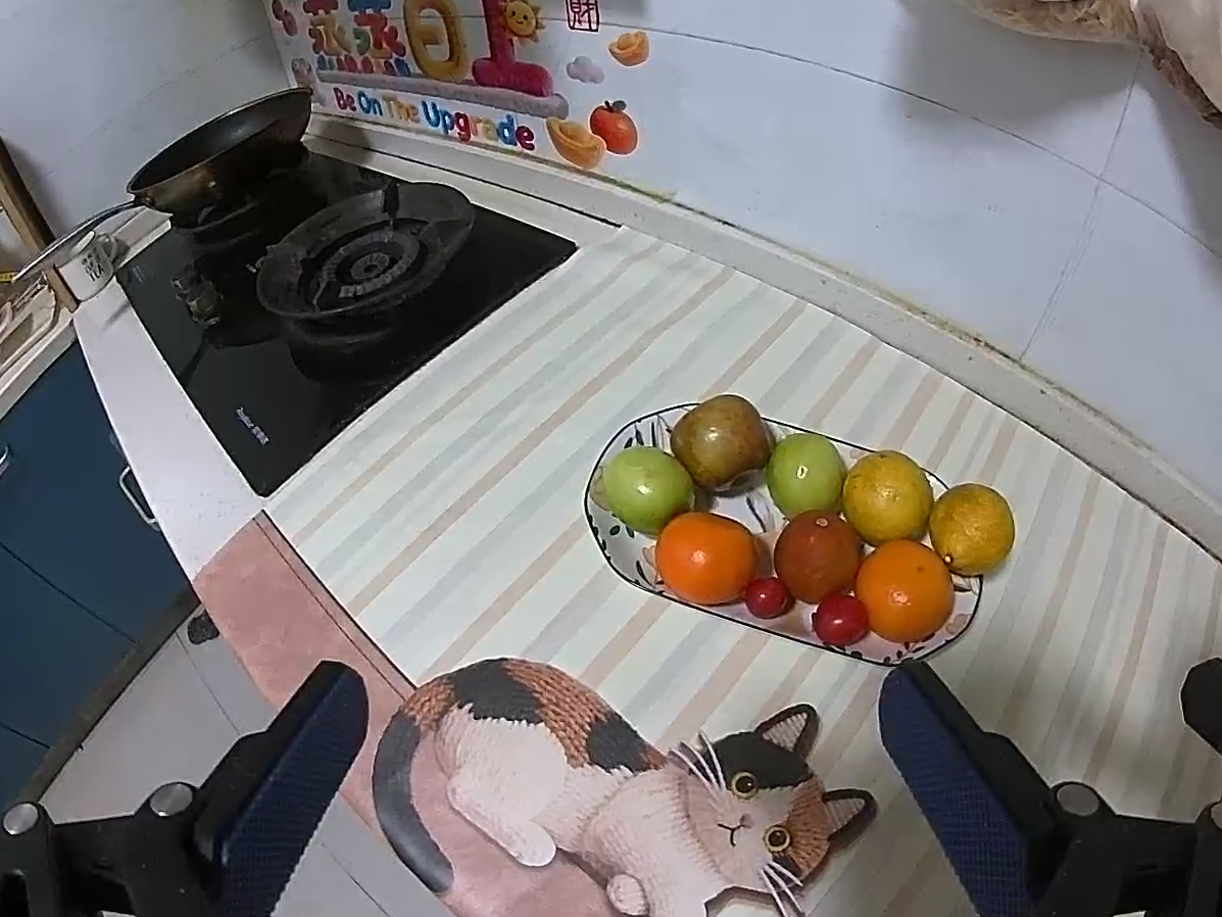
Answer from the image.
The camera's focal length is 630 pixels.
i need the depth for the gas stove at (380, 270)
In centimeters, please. Estimated at 61.3cm.
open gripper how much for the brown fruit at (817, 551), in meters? I'd say 0.053m.
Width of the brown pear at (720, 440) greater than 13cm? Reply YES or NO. NO
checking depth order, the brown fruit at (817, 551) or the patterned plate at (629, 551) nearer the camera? That would be the brown fruit.
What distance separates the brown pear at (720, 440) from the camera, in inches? 15.7in, roughly.
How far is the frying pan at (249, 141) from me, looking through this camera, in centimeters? Depth: 62.8cm.
